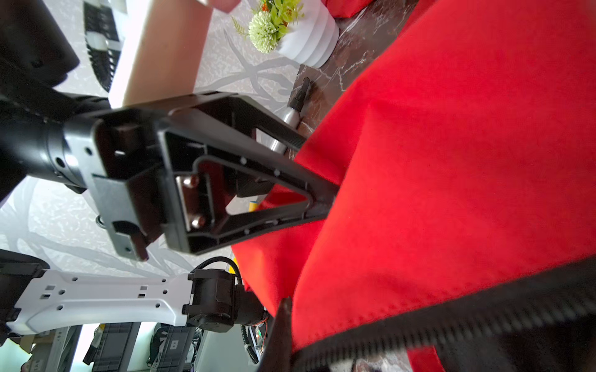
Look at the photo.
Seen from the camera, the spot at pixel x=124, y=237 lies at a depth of 0.098 m.
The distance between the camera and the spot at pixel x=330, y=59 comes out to 0.462 m.
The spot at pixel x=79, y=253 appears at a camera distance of 0.543 m.
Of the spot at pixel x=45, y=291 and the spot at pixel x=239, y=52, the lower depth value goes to the spot at pixel x=45, y=291.
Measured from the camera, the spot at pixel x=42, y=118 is 0.119 m away.
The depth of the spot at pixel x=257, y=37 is 0.416 m.
